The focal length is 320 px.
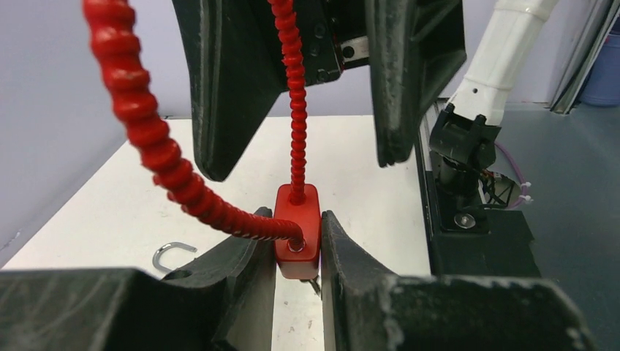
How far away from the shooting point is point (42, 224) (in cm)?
60.9

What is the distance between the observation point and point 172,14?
73.2 centimetres

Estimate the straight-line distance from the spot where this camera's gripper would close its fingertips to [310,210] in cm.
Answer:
2.4

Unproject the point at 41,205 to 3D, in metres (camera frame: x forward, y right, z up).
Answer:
(0.625, -0.534, -0.053)

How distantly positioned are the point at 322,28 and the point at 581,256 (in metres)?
0.49

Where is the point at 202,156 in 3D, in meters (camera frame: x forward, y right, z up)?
(0.108, -0.036, 0.008)

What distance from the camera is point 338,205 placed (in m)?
0.55

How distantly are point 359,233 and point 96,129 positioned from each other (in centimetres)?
66.1

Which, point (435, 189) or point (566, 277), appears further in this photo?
point (435, 189)

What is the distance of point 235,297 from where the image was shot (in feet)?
0.23

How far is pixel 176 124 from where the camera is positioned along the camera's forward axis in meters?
0.83

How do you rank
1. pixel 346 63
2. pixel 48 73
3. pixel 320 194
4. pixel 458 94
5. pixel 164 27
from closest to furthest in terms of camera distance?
pixel 346 63, pixel 458 94, pixel 320 194, pixel 48 73, pixel 164 27

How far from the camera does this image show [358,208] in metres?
0.54

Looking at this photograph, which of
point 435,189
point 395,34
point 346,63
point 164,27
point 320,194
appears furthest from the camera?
point 164,27

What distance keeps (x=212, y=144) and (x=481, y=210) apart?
0.50 m

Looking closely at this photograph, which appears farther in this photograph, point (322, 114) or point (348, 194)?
point (322, 114)

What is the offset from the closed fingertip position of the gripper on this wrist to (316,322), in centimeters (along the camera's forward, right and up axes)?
(25.5, 1.5, -16.7)

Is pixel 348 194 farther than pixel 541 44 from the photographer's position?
No

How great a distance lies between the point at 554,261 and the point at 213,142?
19.81 inches

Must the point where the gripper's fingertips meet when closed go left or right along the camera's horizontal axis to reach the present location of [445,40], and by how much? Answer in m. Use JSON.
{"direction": "right", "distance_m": 0.063}

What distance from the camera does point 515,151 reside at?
1.970ft

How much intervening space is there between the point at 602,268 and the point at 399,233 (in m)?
0.26

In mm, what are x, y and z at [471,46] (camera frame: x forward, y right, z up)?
(663, 345, 281)

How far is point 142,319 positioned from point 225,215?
0.03 meters

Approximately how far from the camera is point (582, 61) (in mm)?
615

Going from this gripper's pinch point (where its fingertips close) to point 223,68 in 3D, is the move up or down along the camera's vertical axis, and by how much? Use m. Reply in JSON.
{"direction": "up", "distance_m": 0.058}

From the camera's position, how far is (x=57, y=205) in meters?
0.65
